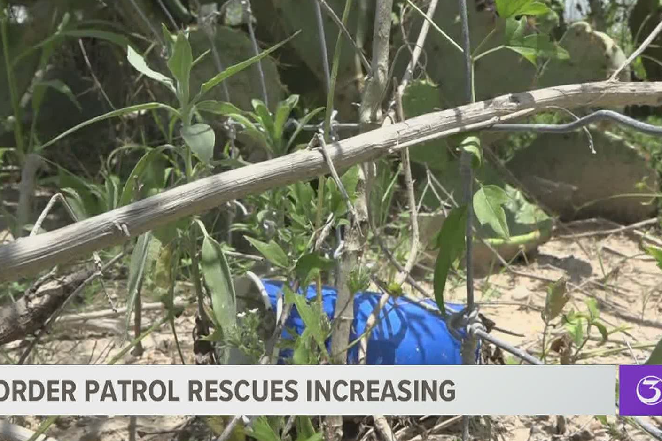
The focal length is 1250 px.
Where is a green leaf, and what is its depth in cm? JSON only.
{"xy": [104, 117], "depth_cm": 122.3}
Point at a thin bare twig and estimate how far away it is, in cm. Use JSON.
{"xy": [655, 32], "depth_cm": 131.2}
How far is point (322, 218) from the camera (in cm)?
135.5
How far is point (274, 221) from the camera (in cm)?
141.4
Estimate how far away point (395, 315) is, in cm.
144.3
